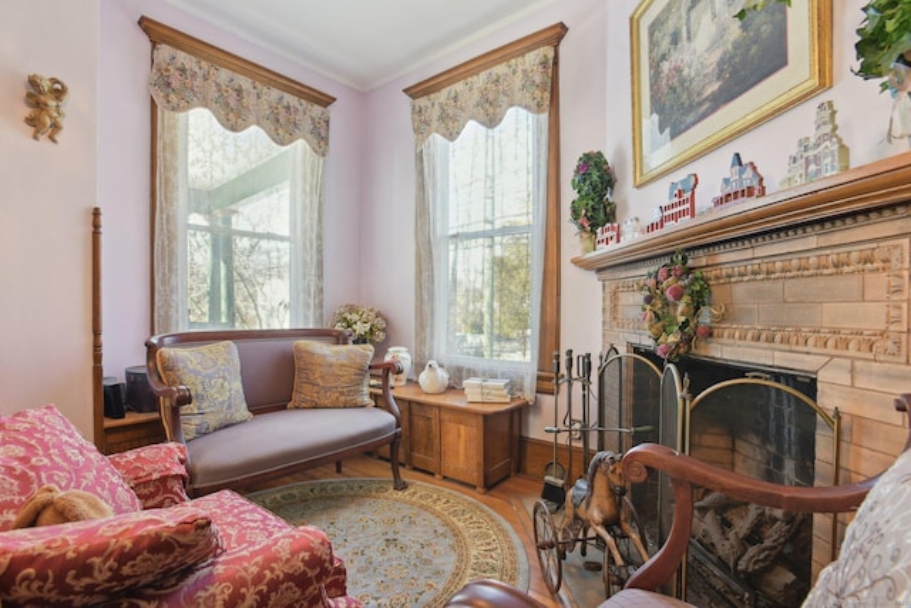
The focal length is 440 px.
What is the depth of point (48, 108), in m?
2.02
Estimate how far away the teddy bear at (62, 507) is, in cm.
78.6
